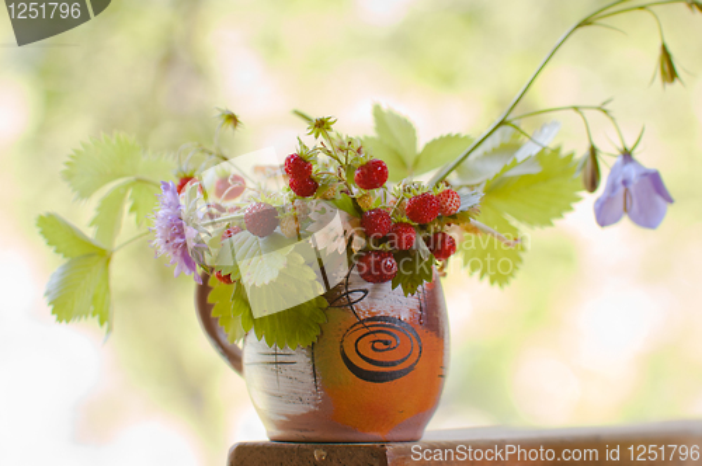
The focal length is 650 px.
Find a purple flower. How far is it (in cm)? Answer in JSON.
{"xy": [174, 232], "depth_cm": 22.1}
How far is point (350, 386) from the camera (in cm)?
22.3
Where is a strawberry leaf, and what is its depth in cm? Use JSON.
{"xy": [492, 249], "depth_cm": 28.8}
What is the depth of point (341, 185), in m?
0.227
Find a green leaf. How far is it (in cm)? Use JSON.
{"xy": [270, 324], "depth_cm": 22.0}
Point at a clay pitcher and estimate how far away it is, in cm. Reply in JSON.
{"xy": [347, 367], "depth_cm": 22.3}
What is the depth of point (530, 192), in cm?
27.1
